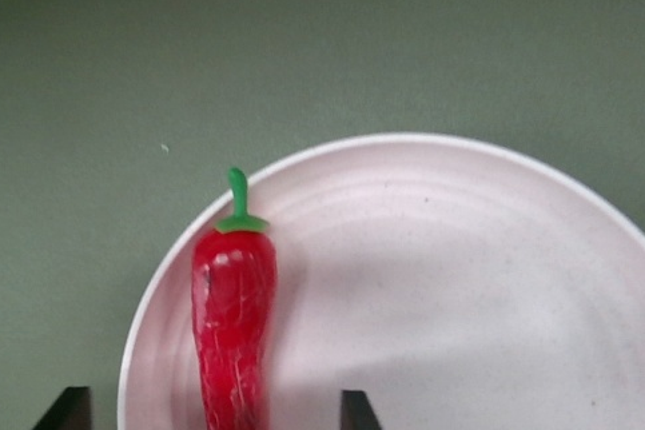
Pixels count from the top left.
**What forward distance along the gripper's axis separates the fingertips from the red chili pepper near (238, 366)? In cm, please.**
1.3 centimeters in the pointing direction.

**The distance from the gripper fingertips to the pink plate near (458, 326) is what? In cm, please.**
My estimate: 9.1 centimeters.

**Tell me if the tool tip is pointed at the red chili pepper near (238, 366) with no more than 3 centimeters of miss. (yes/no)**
yes

